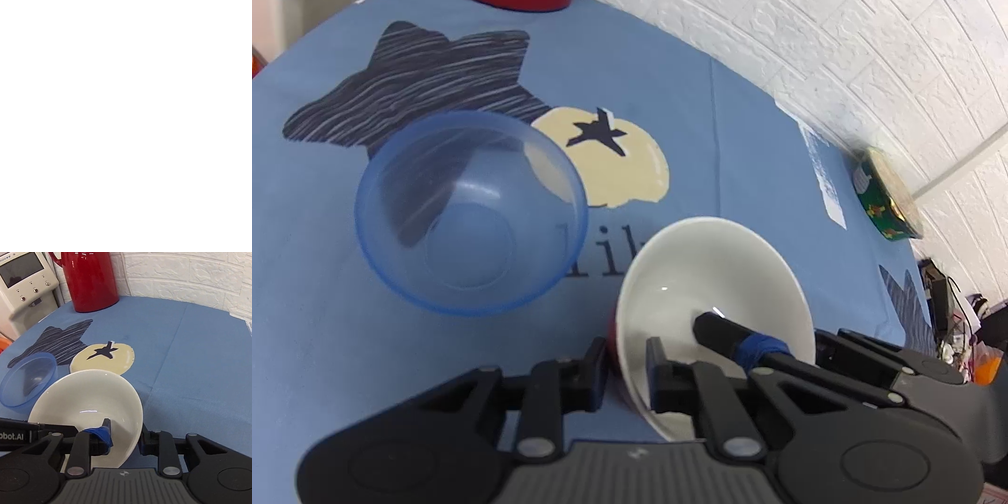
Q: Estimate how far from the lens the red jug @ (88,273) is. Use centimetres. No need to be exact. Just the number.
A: 34
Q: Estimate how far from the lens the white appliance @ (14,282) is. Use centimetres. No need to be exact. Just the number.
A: 36
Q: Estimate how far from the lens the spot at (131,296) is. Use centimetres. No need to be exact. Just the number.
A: 45
